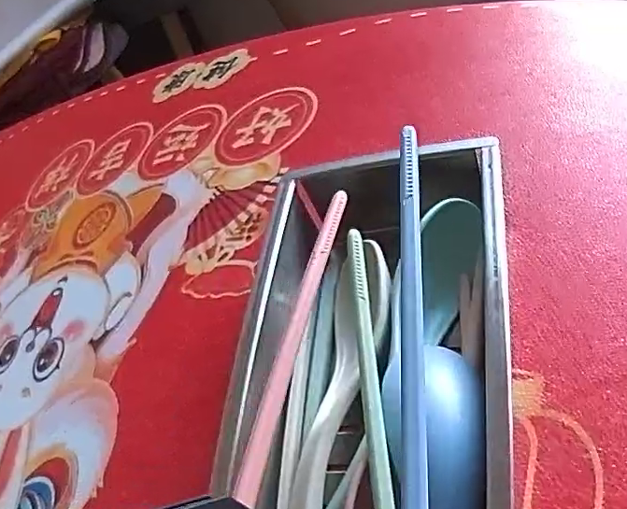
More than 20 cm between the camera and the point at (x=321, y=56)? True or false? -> true
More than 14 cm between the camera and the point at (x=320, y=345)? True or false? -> true
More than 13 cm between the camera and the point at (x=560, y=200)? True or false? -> true
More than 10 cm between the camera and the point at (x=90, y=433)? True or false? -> true
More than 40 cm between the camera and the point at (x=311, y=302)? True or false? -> false
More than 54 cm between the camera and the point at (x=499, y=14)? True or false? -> false
